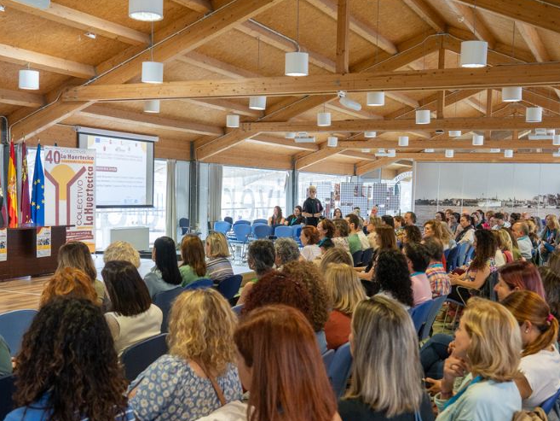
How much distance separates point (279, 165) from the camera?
21794mm

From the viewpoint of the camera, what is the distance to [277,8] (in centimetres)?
1159

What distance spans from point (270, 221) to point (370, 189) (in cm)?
1020

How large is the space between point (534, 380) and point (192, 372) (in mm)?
1518

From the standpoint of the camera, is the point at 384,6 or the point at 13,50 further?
the point at 384,6

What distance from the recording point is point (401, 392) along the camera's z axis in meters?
2.01

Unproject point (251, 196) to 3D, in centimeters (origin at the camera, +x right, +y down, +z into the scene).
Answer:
(-90, -42, 2087)

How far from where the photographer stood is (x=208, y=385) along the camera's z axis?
2460mm

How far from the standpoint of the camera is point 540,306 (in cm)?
309

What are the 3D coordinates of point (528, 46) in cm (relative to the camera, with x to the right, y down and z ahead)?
(457, -300, 1214)

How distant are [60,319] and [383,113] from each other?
1834cm

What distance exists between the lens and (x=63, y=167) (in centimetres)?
1242

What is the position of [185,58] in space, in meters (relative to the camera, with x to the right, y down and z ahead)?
(-1.73, -2.76, 12.05)

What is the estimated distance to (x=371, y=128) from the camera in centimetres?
1624

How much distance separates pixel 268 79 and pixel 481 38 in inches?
199

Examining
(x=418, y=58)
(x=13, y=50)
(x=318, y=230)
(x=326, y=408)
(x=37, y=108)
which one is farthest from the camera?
(x=418, y=58)

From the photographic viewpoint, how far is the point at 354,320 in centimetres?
226

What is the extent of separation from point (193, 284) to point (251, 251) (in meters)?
0.61

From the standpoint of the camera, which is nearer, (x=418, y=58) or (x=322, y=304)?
(x=322, y=304)

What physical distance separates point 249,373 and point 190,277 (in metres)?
3.78

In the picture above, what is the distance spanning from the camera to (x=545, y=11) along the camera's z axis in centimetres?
814

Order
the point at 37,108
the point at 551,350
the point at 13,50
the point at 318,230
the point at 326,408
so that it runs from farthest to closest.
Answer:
the point at 37,108, the point at 13,50, the point at 318,230, the point at 551,350, the point at 326,408

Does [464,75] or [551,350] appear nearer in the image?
[551,350]
